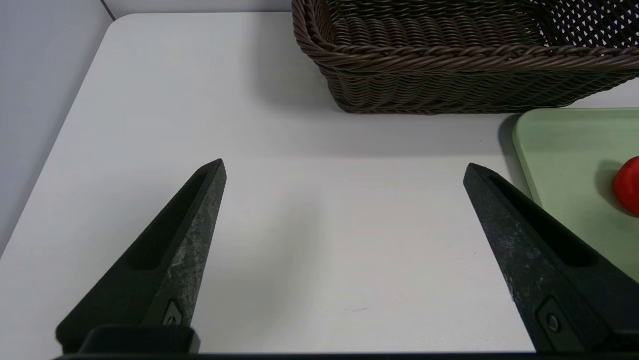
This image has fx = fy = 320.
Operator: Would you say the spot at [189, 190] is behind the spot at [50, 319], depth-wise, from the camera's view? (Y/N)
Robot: N
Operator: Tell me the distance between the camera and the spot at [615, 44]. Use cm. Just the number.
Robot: 28.1
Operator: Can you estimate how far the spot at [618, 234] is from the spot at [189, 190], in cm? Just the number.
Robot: 32.1
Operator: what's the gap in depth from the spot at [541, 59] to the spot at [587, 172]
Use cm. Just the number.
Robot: 6.8
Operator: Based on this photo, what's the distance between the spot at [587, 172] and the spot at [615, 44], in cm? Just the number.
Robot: 11.5
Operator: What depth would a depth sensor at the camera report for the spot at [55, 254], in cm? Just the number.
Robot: 25.2
